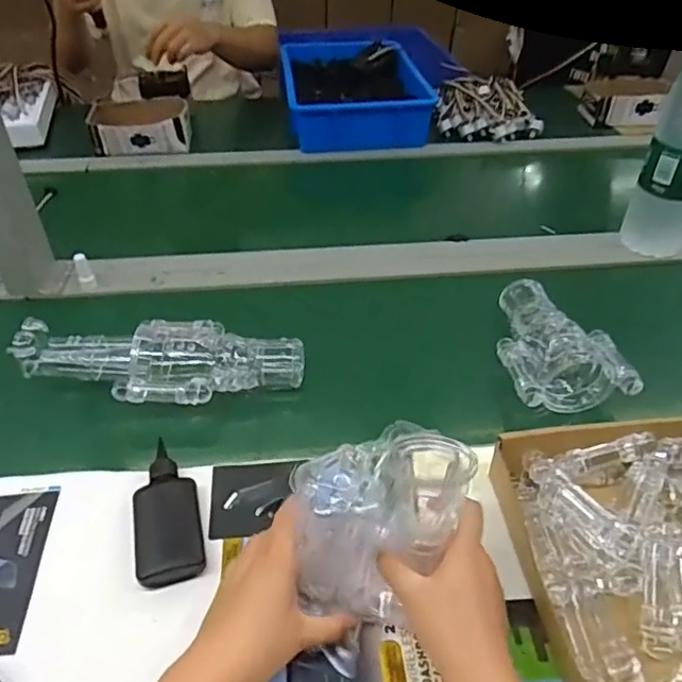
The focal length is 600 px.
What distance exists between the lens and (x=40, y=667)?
441mm

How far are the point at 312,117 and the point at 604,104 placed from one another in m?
0.608

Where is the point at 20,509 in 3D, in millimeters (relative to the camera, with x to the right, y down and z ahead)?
(-288, 151, 537)

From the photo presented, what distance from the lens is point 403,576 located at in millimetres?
421

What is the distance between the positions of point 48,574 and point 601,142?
3.768ft

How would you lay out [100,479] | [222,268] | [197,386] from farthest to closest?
1. [222,268]
2. [197,386]
3. [100,479]

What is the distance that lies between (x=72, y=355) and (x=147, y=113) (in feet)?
2.289

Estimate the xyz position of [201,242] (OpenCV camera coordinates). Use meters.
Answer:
(-0.309, -0.218, 1.323)

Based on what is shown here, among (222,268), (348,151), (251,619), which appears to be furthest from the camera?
(348,151)

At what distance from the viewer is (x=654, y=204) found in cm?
87.7

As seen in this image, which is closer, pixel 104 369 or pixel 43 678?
pixel 43 678

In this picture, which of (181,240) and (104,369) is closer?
(104,369)

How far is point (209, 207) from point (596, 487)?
96.3 centimetres

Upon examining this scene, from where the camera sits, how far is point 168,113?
1.143 meters

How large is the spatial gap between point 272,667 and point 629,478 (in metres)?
0.365

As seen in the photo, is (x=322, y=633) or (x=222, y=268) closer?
(x=322, y=633)

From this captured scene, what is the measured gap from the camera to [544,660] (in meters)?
0.450

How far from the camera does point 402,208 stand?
183.5 centimetres

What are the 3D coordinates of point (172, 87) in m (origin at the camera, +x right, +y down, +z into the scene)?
(-0.348, -0.523, 1.234)

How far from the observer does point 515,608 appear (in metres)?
0.477

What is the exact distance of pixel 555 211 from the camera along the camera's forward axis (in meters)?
1.780

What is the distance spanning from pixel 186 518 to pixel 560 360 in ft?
1.311

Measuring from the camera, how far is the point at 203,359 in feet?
2.088
